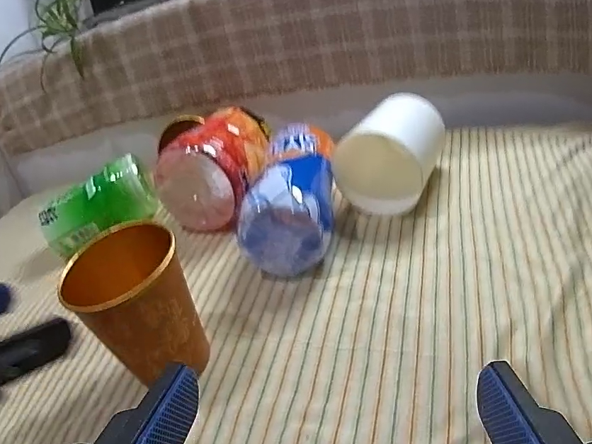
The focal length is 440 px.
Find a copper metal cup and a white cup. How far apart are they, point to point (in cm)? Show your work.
Copper metal cup: at (112, 282), depth ≈ 23.5 cm
White cup: at (383, 161), depth ≈ 31.2 cm
Gap across the image ≈ 18.8 cm
Depth gap = 31.2 - 23.5 = 7.7 cm
Total distance = sqrt(gap across the image^2 + depth gap^2) = sqrt(18.8^2 + 7.7^2) = 20.3 cm
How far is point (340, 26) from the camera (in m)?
0.405
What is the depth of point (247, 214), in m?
0.273
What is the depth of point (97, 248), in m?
0.228
